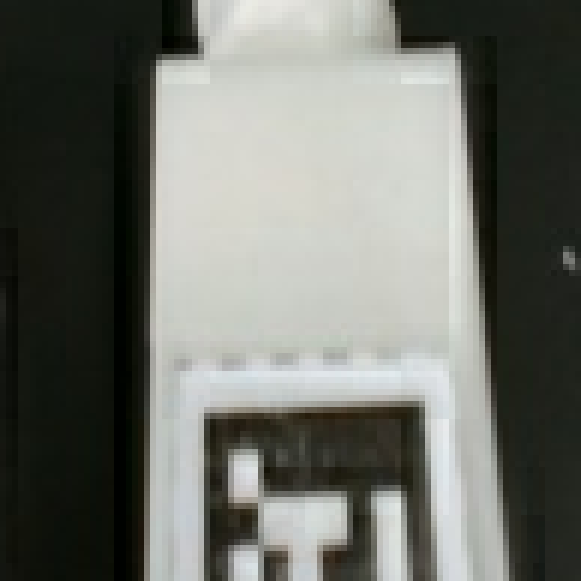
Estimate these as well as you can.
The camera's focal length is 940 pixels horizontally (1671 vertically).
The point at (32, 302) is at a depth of 0.13 meters.
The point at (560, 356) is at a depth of 0.12 meters.
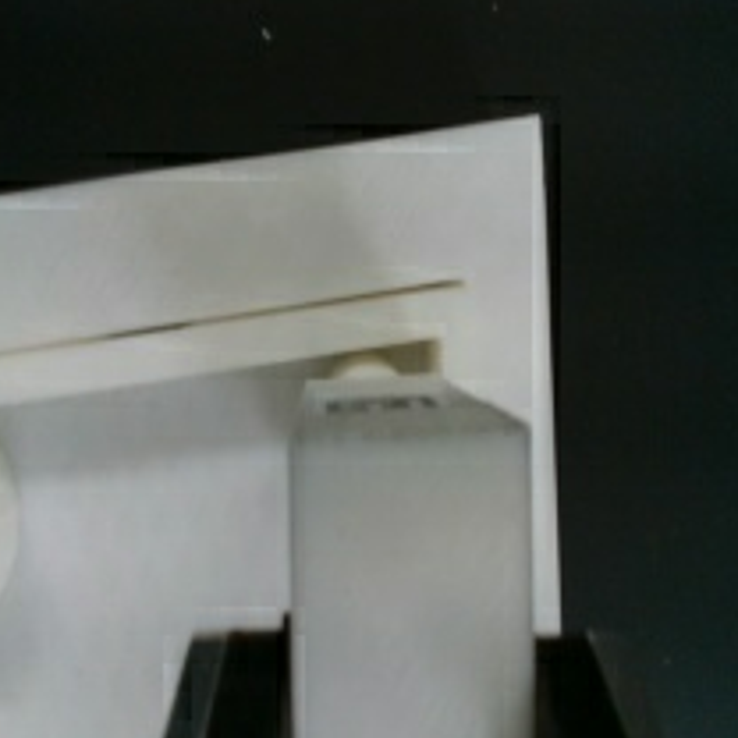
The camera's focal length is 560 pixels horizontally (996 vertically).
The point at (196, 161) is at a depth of 0.16 meters.
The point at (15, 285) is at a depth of 0.13 meters.
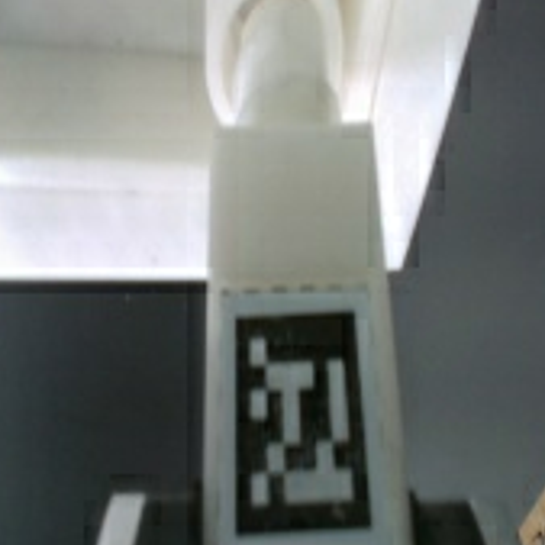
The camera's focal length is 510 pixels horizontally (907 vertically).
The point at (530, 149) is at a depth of 0.19 meters.
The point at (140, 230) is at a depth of 0.15 meters.
